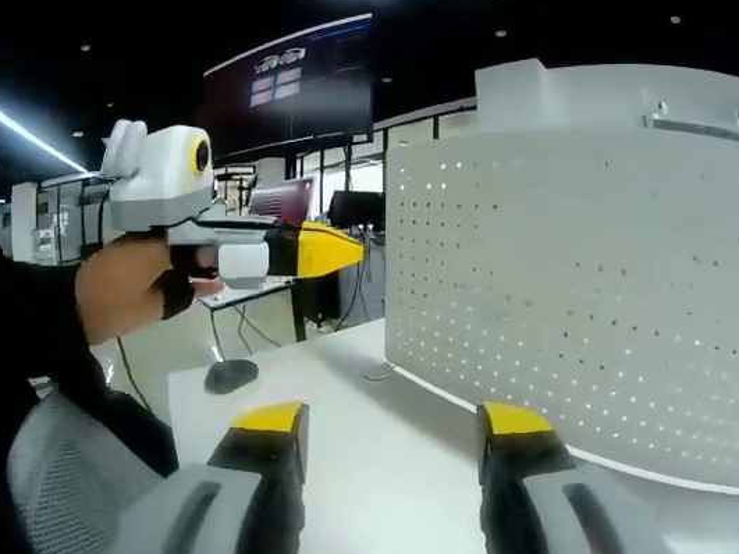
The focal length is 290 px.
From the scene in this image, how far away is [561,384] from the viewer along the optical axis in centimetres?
26.5

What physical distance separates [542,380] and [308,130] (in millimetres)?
655

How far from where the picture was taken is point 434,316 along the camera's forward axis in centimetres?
41.0

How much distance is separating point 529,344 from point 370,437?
227 mm

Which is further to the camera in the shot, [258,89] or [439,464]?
[258,89]

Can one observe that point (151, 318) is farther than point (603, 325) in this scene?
No

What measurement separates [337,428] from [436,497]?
0.165 metres

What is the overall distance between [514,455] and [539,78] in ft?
10.333

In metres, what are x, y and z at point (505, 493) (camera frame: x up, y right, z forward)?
(-0.055, 0.033, 0.053)

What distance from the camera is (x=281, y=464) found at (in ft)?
0.230

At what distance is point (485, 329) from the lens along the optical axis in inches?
13.59

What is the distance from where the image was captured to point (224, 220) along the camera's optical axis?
0.193m

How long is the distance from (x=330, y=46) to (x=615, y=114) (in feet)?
8.165

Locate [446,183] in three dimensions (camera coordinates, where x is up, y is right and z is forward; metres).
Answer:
(0.122, 0.098, 0.358)

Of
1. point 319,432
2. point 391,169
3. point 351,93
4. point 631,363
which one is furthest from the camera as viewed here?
point 351,93

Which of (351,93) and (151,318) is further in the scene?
(351,93)

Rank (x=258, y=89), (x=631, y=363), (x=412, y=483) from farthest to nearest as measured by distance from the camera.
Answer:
(x=258, y=89), (x=412, y=483), (x=631, y=363)

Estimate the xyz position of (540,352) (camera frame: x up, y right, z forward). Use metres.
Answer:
(-0.088, 0.192, 0.286)

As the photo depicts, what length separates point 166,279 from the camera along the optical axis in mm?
185

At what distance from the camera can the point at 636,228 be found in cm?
18.5

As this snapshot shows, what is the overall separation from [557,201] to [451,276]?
171 millimetres

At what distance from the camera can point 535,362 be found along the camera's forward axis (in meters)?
0.292

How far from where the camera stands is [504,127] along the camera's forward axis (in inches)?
95.49
